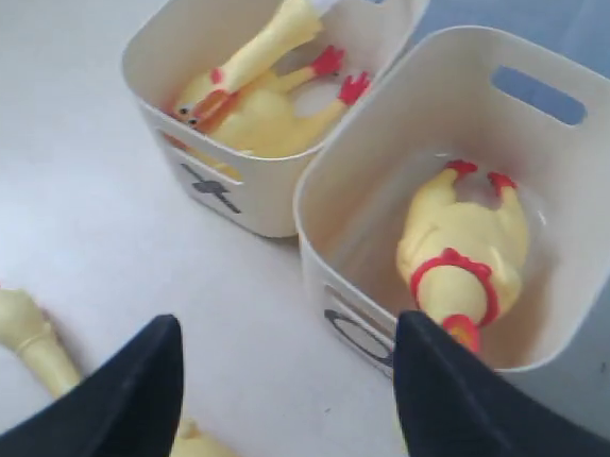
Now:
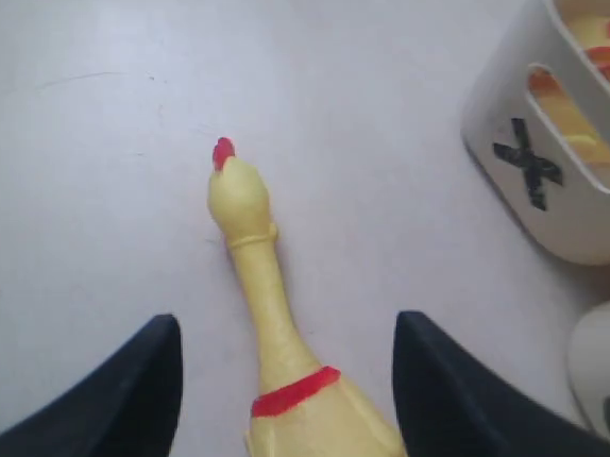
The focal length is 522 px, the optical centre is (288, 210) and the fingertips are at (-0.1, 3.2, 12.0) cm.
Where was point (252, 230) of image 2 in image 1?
[25, 335]
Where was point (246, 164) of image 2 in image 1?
[4, 290]
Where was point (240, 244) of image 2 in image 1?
[22, 349]
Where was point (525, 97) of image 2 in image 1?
[173, 150]
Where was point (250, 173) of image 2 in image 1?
[6, 295]
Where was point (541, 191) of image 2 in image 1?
[229, 201]
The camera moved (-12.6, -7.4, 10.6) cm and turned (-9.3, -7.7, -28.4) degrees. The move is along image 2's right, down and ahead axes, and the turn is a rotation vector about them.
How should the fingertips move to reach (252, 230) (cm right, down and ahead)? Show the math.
Match in image 1: (25, 335)
Lens distortion: small
Corrected for the turn = (25, 335) rotated by (9.3, 7.7, 28.4) degrees = (101, 133)
Disparity in x = 101 - 252 = -151 px
Pixels from centre = 101 - 288 = -187 px
Depth = (focal length * move right - pixels from centre * move ahead) / disparity = (522 * (-12.6) - (-187) * 10.6) / (-151) = (-6577.2 - (-1982.2)) / (-151) = -4595 / (-151) = 30.4 cm
Right of the camera = (x - centre x) * depth / focal length = (252 - 288) * 30.4 / 522 = -2.1 cm
Down from the camera = (y - centre y) * depth / focal length = (230 - 210) * 30.4 / 522 = 1.2 cm
From the fingertips = (right, down, depth) - fingertips = (-2.1, 1.2, 30.4) - (-0.1, 3.2, 12.0) = (-2.0, -2.0, 18.4) cm
Between the fingers? no
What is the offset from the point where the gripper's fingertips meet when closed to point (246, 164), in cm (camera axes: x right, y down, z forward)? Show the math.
Match in image 1: (4, 290)
Lens distortion: small
Corrected for the turn = (4, 290) rotated by (9.3, 7.7, 28.4) degrees = (101, 85)
Disparity in x = 101 - 246 = -145 px
Pixels from centre = 101 - 288 = -187 px
Depth = (focal length * move right - pixels from centre * move ahead) / disparity = (522 * (-12.6) - (-187) * 10.6) / (-145) = (-6577.2 - (-1982.2)) / (-145) = -4595 / (-145) = 31.7 cm
Right of the camera = (x - centre x) * depth / focal length = (246 - 288) * 31.7 / 522 = -2.6 cm
Down from the camera = (y - centre y) * depth / focal length = (164 - 210) * 31.7 / 522 = -2.8 cm
From the fingertips = (right, down, depth) - fingertips = (-2.6, -2.8, 31.7) - (-0.1, 3.2, 12.0) = (-2.5, -6.0, 19.7) cm
Between the fingers? no
